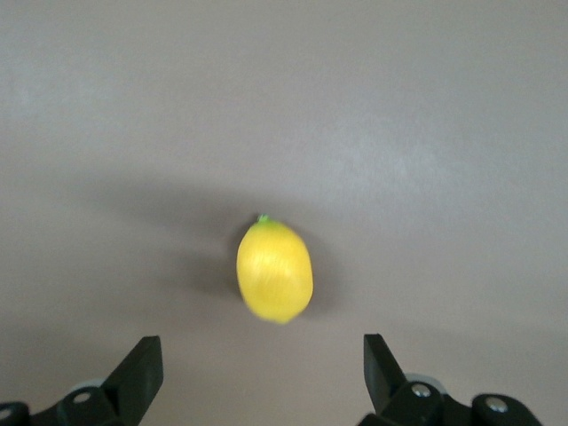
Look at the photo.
width of the lemon ... 5.9 cm.
